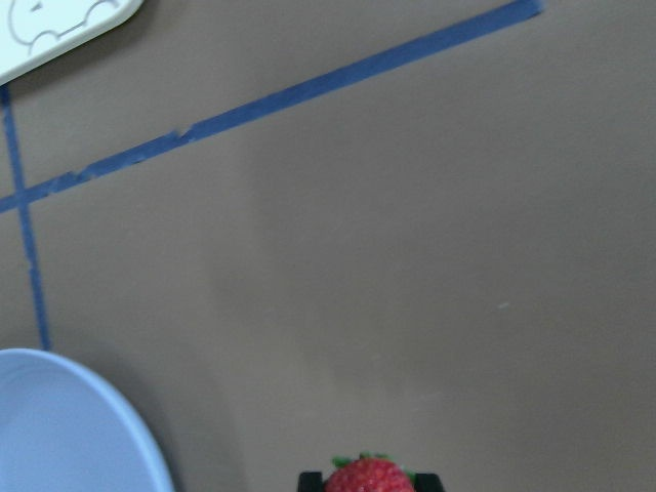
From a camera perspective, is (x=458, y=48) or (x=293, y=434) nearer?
(x=458, y=48)

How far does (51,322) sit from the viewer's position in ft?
0.971

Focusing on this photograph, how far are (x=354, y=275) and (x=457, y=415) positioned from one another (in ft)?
0.260

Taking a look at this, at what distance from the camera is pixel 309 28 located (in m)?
0.242

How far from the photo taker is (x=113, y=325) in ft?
0.916

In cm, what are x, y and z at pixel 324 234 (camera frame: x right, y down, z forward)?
(-0.2, -0.5, 23.7)

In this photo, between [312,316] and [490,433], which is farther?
[312,316]

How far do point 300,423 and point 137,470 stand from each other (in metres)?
0.102

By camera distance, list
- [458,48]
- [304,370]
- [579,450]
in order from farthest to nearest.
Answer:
1. [304,370]
2. [458,48]
3. [579,450]

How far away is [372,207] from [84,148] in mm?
186

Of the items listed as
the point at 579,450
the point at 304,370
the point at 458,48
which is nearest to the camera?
the point at 579,450

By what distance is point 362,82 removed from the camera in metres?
0.232

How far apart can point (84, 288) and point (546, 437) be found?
0.262m

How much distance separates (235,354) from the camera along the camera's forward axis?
0.825 feet

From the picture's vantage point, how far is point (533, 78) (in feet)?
0.677

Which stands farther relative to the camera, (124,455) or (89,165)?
(89,165)

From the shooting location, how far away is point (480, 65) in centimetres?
21.4

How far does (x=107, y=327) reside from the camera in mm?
281

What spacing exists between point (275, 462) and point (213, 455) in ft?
0.118

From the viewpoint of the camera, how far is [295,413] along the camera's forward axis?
239mm

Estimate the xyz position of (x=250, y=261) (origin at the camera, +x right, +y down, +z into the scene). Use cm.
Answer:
(-4.2, 0.9, 25.0)

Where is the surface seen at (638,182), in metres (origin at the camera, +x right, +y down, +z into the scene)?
(0.126, -0.025, 0.193)

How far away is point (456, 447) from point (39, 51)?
13.17 inches
